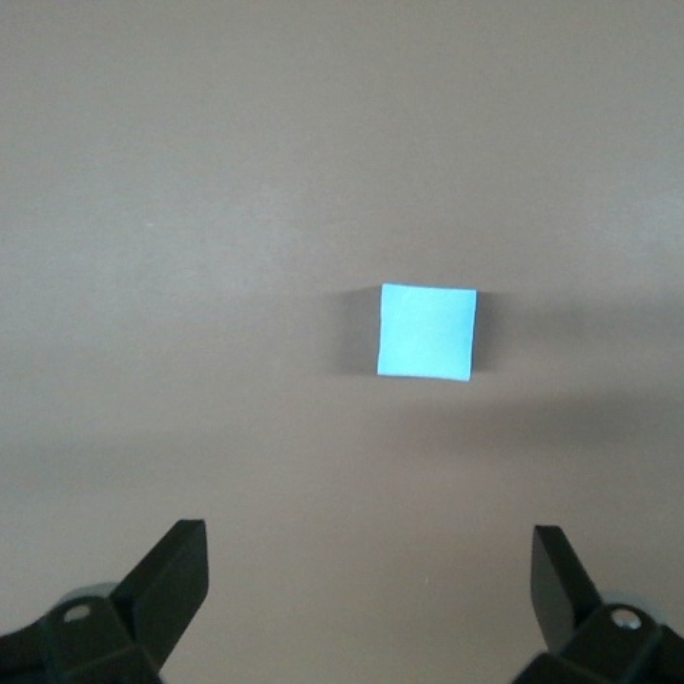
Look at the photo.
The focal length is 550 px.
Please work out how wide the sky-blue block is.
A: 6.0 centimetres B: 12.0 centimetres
A
